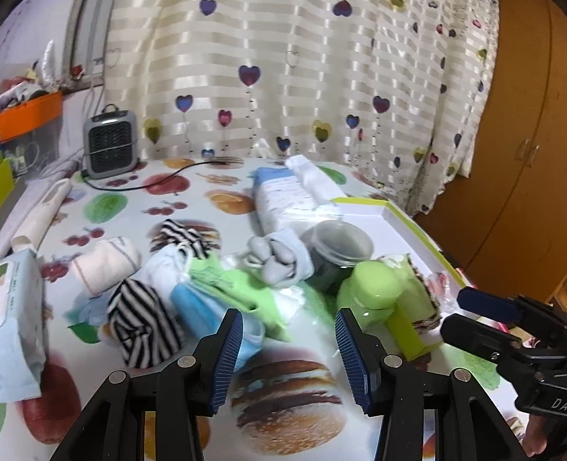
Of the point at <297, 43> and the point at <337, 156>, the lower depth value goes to the point at <297, 43>.
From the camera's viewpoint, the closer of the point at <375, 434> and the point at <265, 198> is the point at <375, 434>.
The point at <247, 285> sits 0.220 m from the camera.
